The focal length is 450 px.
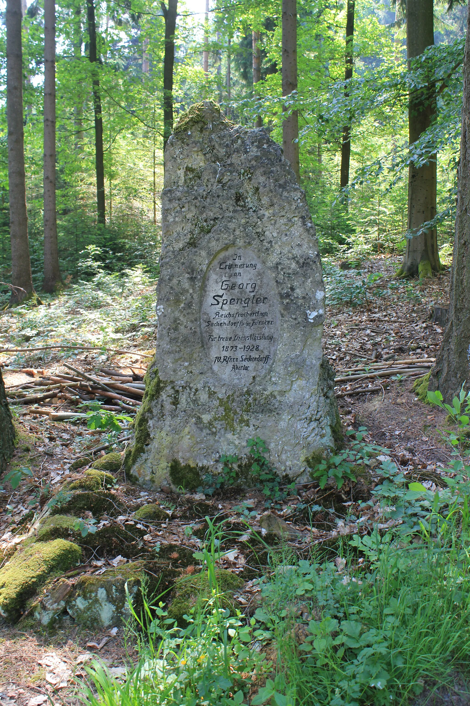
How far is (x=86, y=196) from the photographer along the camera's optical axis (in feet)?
62.6

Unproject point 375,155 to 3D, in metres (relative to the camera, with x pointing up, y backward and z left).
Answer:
(8.61, -19.59, -6.15)

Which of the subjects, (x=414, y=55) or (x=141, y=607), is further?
(x=414, y=55)

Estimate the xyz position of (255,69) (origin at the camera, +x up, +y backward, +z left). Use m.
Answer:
(12.19, -19.31, -0.87)

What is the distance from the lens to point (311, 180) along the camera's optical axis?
1823 centimetres

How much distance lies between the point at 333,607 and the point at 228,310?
2534 mm

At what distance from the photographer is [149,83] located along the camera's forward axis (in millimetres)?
16672

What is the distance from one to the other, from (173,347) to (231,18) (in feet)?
50.6

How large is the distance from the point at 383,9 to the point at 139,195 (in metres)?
17.1

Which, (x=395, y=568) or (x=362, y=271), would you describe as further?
(x=362, y=271)

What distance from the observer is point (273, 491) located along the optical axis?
3.73m

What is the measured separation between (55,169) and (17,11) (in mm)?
4005

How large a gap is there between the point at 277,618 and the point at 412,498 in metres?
0.86

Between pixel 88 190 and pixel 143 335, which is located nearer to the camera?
pixel 143 335

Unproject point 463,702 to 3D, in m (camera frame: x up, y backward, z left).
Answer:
(-1.32, -1.70, -0.87)

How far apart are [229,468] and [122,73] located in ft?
56.1

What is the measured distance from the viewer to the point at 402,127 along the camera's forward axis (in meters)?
13.6

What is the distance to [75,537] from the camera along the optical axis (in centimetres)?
307

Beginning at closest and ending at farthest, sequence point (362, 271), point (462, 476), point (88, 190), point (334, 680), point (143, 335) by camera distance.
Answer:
1. point (334, 680)
2. point (462, 476)
3. point (143, 335)
4. point (362, 271)
5. point (88, 190)

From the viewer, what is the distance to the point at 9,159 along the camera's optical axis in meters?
11.9

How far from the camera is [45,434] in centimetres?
475

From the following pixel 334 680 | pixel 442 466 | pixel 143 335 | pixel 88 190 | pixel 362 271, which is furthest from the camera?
pixel 88 190

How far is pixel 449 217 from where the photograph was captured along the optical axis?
7.33 metres
